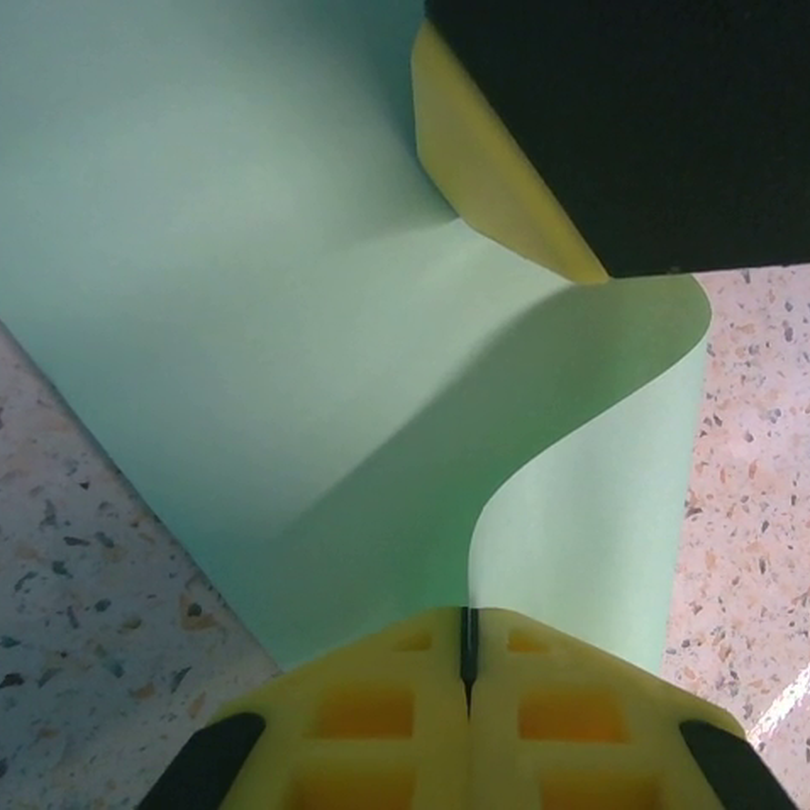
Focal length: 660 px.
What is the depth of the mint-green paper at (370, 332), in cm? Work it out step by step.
True size ≈ 11.3 cm
Endpoints: (12, 332), (704, 332)
Size in the image = 704 − 12 = 692 px
Distance = focal length × true size / size in the image = 660 × 11.3 / 692 = 10.8 cm
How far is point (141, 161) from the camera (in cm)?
9.4
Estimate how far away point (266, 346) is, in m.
0.10
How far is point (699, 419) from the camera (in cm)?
13.3
